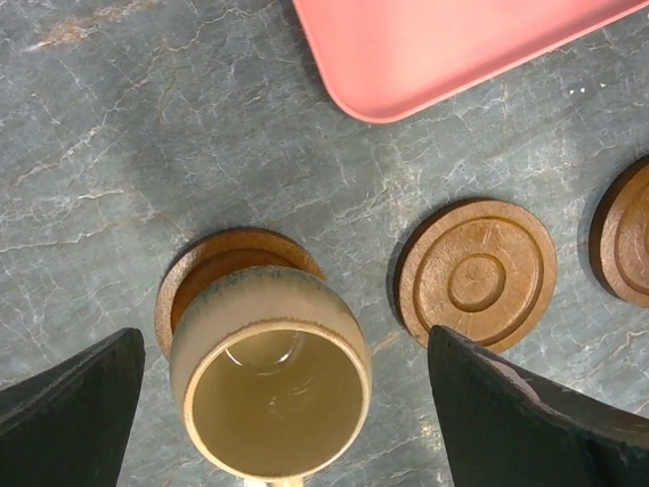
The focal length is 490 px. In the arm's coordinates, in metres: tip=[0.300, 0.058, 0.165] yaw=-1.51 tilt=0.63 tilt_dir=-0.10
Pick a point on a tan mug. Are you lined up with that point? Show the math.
Tan mug: pixel (269, 352)
Going straight down, the gripper lands at: (256, 243)
Offset right in the image ≈ 0.007 m
Offset up in the image ≈ -0.070 m
Image right, in the arm's axes = (cos(yaw), sin(yaw)) = (cos(-1.51), sin(-1.51)) = (0.061, -0.998)
Image up, in the arm's axes = (-sin(yaw), cos(yaw)) = (0.998, 0.061)
Move = offset right × image right + offset up × image up = 0.007 × (0.061, -0.998) + (-0.070) × (0.998, 0.061) = (-0.069, -0.011) m
Target = tip + move = (0.300, 0.058) + (-0.069, -0.011) = (0.231, 0.047) m
Length of the move = √((-0.069)² + (-0.011)²) = 0.070 m
Lined up (within 0.02 m)? 0.070 ≥ 0.02, so no
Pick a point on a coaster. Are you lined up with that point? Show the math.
Coaster: pixel (478, 273)
Going straight down, the gripper lands at: (256, 243)
Offset right in the image ≈ 0.145 m
Offset up in the image ≈ -0.026 m
Image right, in the arm's axes = (cos(yaw), sin(yaw)) = (cos(-1.51), sin(-1.51)) = (0.061, -0.998)
Image up, in the arm's axes = (-sin(yaw), cos(yaw)) = (0.998, 0.061)
Move = offset right × image right + offset up × image up = 0.145 × (0.061, -0.998) + (-0.026) × (0.998, 0.061) = (-0.017, -0.146) m
Target = tip + move = (0.300, 0.058) + (-0.017, -0.146) = (0.283, -0.088) m
Length of the move = √((-0.017)² + (-0.146)²) = 0.147 m
Lined up (within 0.02 m)? 0.147 ≥ 0.02, so no
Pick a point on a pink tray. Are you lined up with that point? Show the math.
Pink tray: pixel (404, 51)
Going straight down, the gripper lands at: (256, 243)
Offset right in the image ≈ 0.086 m
Offset up in the image ≈ 0.106 m
Image right, in the arm's axes = (cos(yaw), sin(yaw)) = (cos(-1.51), sin(-1.51)) = (0.061, -0.998)
Image up, in the arm's axes = (-sin(yaw), cos(yaw)) = (0.998, 0.061)
Move = offset right × image right + offset up × image up = 0.086 × (0.061, -0.998) + 0.106 × (0.998, 0.061) = (0.111, -0.079) m
Target = tip + move = (0.300, 0.058) + (0.111, -0.079) = (0.411, -0.021) m
Length of the move = √(0.111² + (-0.079)²) = 0.136 m
Lined up (within 0.02 m)? 0.136 ≥ 0.02, so no
